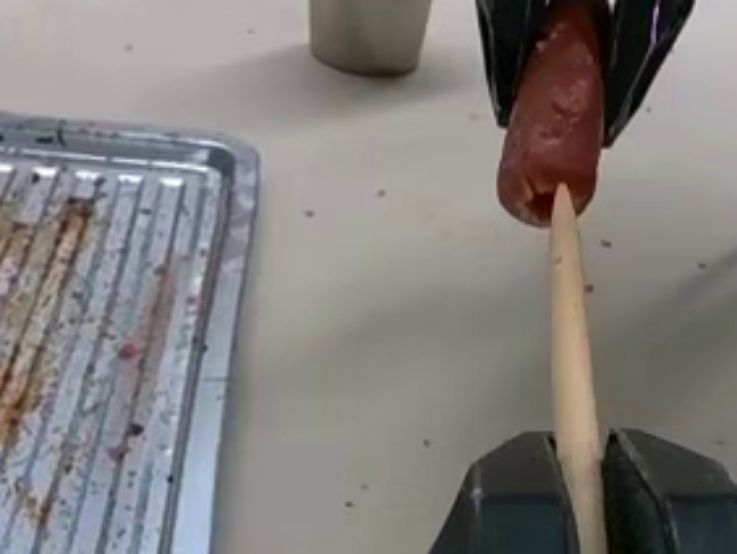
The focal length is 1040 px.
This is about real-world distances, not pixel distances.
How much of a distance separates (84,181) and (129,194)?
1.5cm

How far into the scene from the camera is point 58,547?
0.213m

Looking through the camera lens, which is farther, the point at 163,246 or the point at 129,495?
the point at 163,246

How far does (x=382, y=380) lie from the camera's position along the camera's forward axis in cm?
27.1

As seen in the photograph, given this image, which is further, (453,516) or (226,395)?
(226,395)

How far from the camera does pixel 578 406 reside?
0.104m

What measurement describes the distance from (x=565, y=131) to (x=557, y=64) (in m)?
0.017

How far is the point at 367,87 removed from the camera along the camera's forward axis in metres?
0.433

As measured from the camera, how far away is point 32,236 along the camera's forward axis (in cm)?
30.9

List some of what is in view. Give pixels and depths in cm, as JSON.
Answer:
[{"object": "wooden skewer", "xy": [568, 351], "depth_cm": 11.6}]

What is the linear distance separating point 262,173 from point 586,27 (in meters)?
0.199

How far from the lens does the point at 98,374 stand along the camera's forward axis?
0.260m

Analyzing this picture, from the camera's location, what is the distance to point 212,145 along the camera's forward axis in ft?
1.142

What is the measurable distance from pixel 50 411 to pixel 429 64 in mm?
263

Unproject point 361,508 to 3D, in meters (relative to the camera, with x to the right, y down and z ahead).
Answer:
(-0.002, 0.052, 0.232)

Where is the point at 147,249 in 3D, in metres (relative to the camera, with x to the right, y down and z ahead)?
(-0.062, -0.007, 0.308)

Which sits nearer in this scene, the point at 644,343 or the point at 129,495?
the point at 129,495

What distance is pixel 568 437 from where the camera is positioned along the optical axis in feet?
0.327
